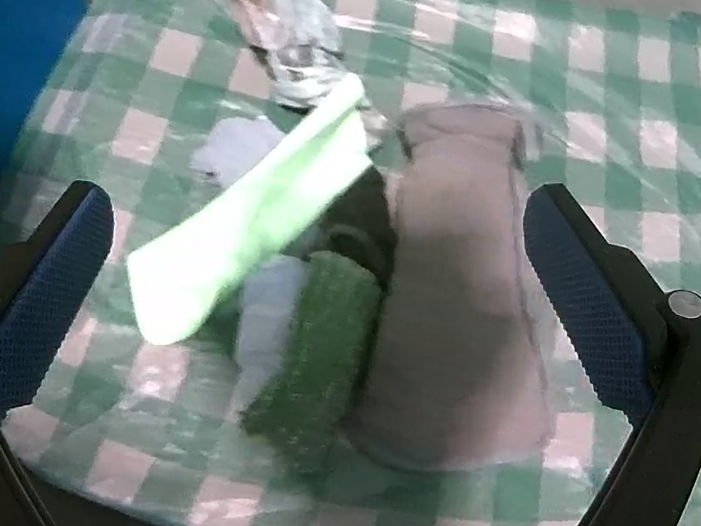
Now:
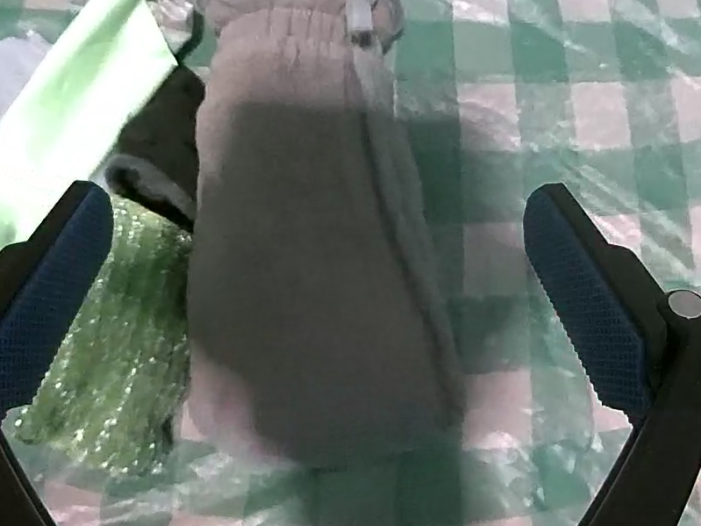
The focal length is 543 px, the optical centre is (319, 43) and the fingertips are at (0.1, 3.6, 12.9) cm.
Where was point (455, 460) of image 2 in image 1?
[538, 474]
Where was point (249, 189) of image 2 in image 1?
[433, 262]
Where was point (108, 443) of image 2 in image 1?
[302, 439]
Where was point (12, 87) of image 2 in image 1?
[245, 159]
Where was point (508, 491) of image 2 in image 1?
[571, 500]
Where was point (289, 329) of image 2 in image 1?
[448, 362]
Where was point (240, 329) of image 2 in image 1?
[415, 359]
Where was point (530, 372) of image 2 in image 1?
[595, 414]
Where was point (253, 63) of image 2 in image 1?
[448, 173]
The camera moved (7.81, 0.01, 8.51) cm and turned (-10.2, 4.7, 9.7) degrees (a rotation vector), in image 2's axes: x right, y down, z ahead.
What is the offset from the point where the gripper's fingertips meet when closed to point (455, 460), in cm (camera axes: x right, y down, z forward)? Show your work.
In image 1: (538, 474)
Lens distortion: too large to triangulate
Estimated depth: about 16.9 cm
Right of the camera: about 5.6 cm
Down from the camera: about 17.2 cm
From the fingertips = (right, down, depth) - fingertips = (5.6, 17.2, 16.9) - (0.1, 3.6, 12.9) = (5.5, 13.6, 4.0) cm
Between the fingers? no
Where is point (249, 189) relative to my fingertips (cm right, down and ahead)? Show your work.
In image 1: (433, 262)
Lens distortion: too large to triangulate
Estimated depth: about 19.4 cm
Right of the camera: about -2.6 cm
Down from the camera: about 5.4 cm
From the fingertips = (right, down, depth) - fingertips = (-2.6, 5.4, 19.4) - (0.1, 3.6, 12.9) = (-2.7, 1.8, 6.5) cm
Between the fingers? no
